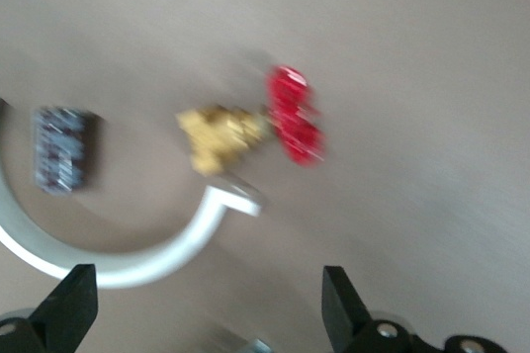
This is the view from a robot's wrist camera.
<question>Along its longest axis, how long is the small dark striped cylinder?
A) 0.100 m B) 0.142 m C) 0.071 m D) 0.050 m</question>
<answer>D) 0.050 m</answer>
<question>The small dark striped cylinder located at column 62, row 147 is how far from the red handle located at column 293, row 115?
A) 0.198 m B) 0.132 m</question>
<answer>B) 0.132 m</answer>
<question>Please compare the small dark striped cylinder and the red handle and say which is nearer to the camera.
A) the red handle B) the small dark striped cylinder</question>
<answer>A) the red handle</answer>
